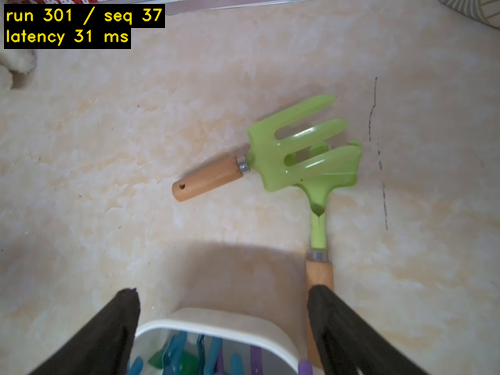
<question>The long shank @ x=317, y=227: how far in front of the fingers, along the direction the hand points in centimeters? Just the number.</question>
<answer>10.1</answer>
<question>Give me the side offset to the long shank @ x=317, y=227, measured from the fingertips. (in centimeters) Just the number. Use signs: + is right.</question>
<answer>9.1</answer>
